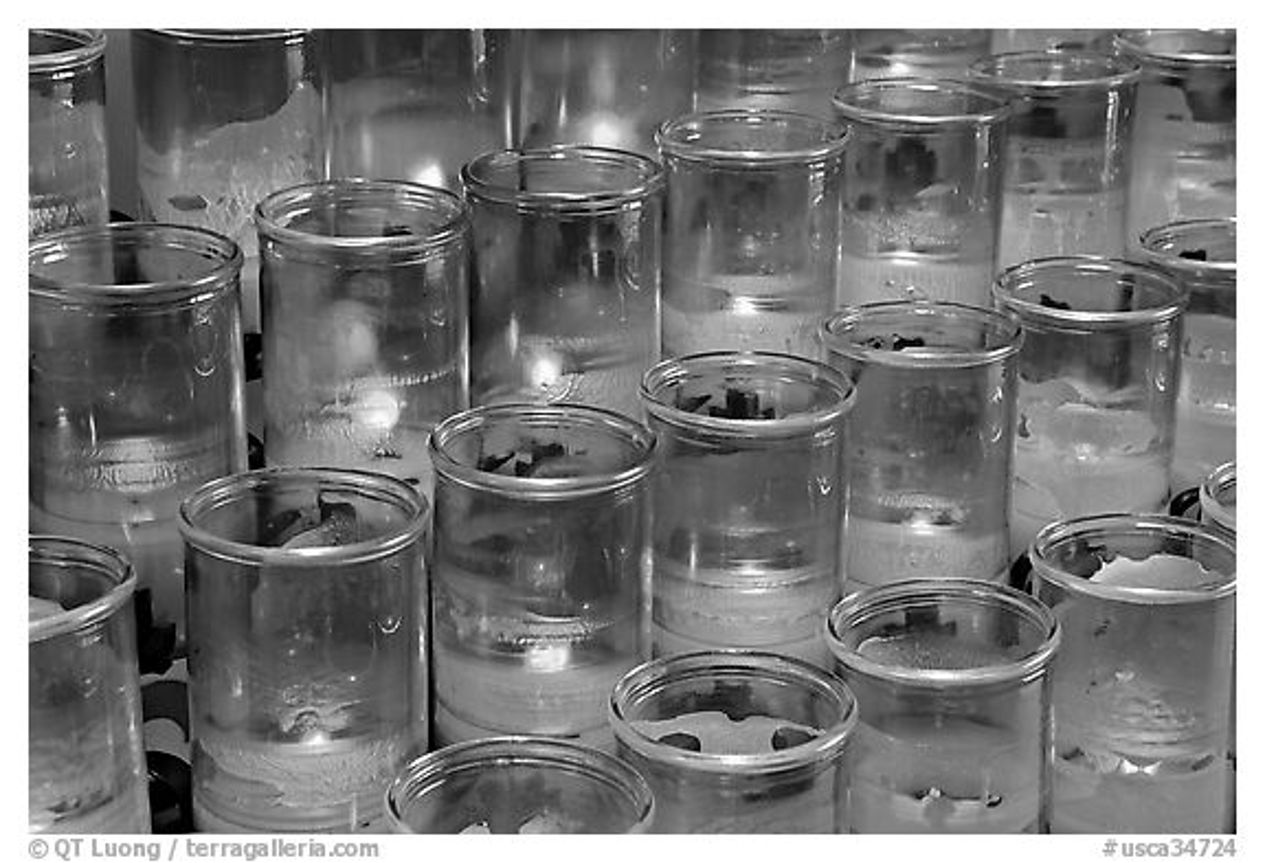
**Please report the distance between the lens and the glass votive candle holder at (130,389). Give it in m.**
Somewhere near 1.097 m.

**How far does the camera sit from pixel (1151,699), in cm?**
109.0 cm.

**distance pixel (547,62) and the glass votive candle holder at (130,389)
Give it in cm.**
It comes to 23.1 cm.

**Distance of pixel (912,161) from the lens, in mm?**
1242 mm from the camera.

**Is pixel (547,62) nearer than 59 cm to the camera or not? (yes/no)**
No.

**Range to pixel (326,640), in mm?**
Approximately 1032 mm.

